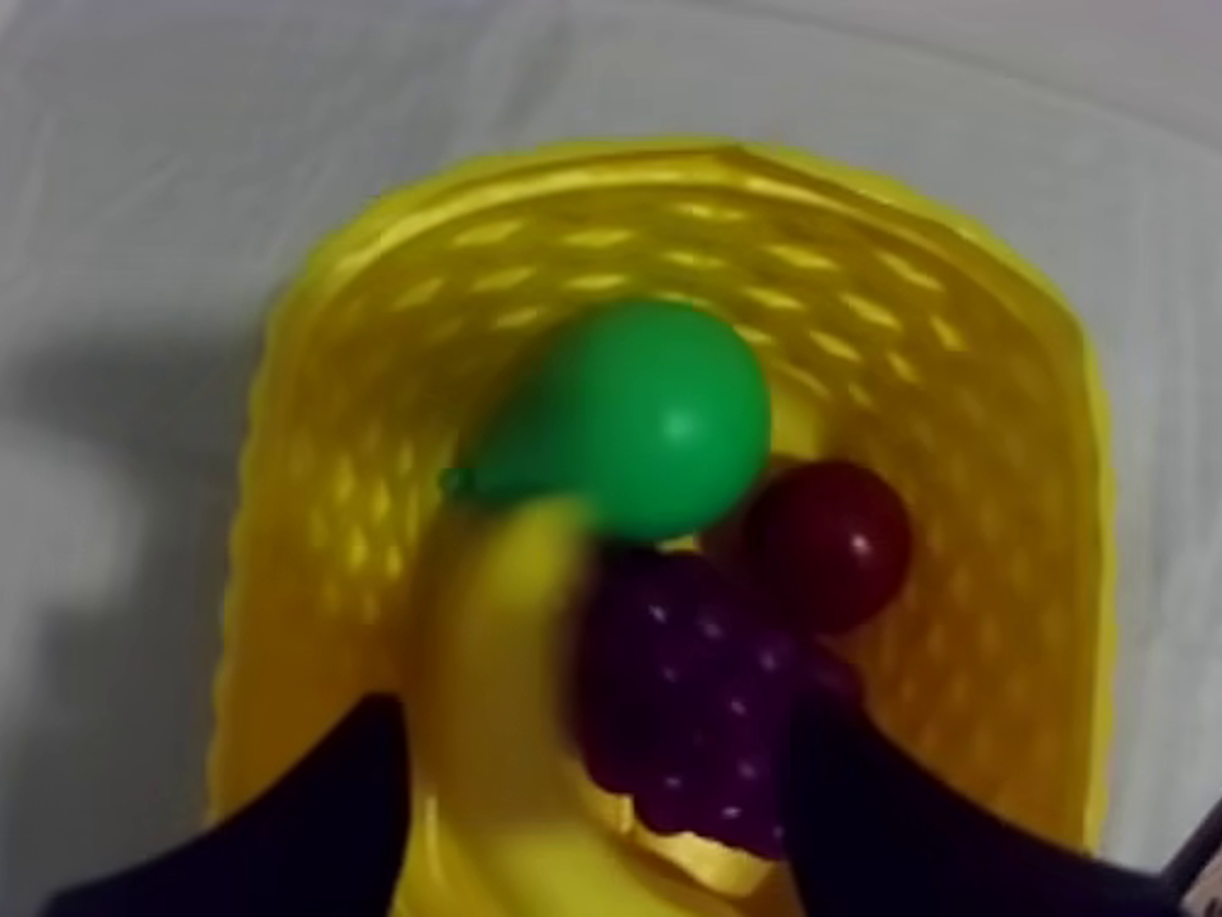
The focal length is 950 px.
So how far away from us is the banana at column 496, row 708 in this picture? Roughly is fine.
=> That's 25 cm.
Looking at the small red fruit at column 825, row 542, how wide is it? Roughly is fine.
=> It measures about 5 cm.
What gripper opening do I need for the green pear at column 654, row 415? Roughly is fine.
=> It's about 8 cm across.
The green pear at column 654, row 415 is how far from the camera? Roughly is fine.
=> That's 26 cm.
